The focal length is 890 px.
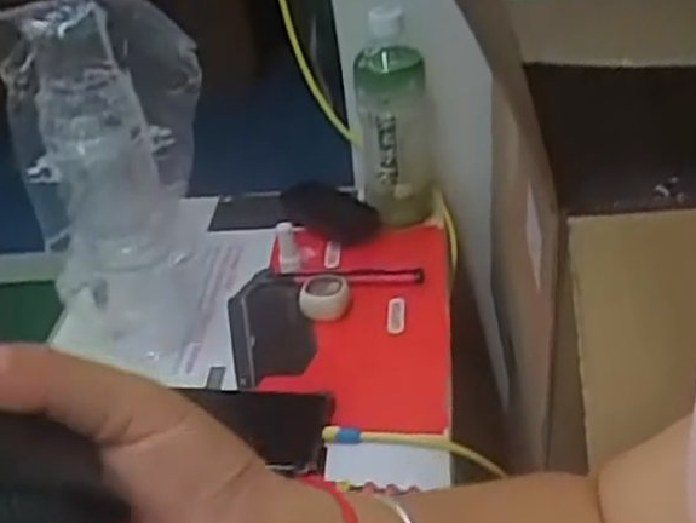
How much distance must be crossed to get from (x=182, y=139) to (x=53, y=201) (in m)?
0.107

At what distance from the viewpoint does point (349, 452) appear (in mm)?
622

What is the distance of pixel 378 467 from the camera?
62.1cm

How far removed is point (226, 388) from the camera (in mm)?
687

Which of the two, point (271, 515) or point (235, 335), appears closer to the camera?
point (271, 515)

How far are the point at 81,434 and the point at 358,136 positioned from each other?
648 millimetres

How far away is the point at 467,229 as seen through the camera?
954mm

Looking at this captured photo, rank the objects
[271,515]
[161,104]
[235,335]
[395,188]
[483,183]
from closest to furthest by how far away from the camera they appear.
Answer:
[271,515] → [161,104] → [235,335] → [395,188] → [483,183]

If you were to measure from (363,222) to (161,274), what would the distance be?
22.4cm

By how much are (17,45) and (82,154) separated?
80mm

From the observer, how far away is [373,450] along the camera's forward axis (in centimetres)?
61.9

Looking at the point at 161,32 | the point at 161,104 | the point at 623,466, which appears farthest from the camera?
the point at 161,104

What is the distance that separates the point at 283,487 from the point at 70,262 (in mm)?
472

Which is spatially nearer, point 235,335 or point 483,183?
point 235,335

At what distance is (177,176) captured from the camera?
2.342 feet

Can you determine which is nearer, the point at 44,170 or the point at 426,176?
the point at 44,170

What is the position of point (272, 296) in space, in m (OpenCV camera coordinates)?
(-0.066, 0.030, 0.785)

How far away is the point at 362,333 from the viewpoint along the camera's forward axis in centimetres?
73.8

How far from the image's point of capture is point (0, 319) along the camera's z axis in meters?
0.957

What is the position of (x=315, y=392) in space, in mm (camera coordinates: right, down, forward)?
(-24, 97, 662)

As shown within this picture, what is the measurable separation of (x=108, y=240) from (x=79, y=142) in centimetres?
9.2

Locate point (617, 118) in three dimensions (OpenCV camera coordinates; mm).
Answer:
(239, -127, 781)

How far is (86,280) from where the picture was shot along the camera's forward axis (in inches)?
26.97
